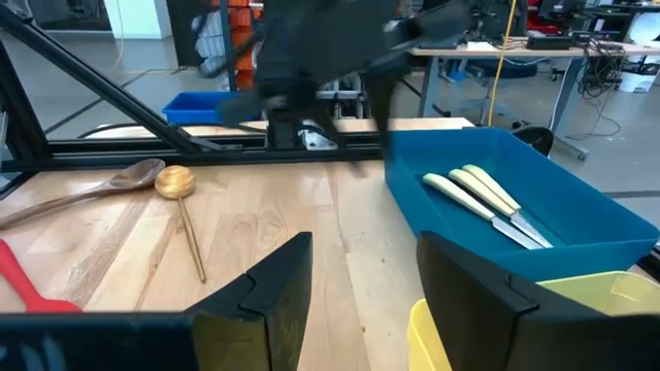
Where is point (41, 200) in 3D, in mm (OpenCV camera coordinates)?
(-368, 17, 416)

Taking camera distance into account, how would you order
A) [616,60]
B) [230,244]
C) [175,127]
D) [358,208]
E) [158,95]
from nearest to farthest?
[230,244], [358,208], [175,127], [616,60], [158,95]

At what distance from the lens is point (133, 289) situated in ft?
0.986

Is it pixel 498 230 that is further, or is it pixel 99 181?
pixel 99 181

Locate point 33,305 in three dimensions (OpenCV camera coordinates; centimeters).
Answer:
(-25.4, 10.1, 27.9)

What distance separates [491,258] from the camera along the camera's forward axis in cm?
25.8

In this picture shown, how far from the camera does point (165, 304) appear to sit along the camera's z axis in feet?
0.944

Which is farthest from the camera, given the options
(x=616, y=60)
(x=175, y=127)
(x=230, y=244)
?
(x=616, y=60)

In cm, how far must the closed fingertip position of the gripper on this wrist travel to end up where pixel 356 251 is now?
24.8

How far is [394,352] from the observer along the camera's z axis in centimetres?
25.6

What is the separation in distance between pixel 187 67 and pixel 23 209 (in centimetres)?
379.5

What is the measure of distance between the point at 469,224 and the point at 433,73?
2.236 meters

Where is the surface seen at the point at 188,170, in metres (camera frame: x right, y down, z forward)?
(-0.194, -0.022, 0.447)

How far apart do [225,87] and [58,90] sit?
6.815ft

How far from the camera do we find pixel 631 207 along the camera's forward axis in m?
2.006

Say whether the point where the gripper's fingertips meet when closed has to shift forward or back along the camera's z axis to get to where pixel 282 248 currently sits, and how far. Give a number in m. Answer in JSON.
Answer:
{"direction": "back", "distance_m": 0.019}

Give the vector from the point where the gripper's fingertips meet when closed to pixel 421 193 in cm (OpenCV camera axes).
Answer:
(8.0, -1.2, 22.6)

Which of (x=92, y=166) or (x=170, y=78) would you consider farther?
(x=170, y=78)

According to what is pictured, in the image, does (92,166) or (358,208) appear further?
(92,166)

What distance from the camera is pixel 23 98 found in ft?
1.434

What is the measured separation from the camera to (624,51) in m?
2.233

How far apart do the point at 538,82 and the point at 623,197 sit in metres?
2.366

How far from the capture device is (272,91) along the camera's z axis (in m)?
0.220

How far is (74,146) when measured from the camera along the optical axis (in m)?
0.511

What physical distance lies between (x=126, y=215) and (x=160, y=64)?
426.9 centimetres

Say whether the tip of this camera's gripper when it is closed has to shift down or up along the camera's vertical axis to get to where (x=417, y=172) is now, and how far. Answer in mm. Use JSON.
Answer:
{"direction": "up", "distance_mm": 40}

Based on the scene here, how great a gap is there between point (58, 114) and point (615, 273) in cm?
361.3
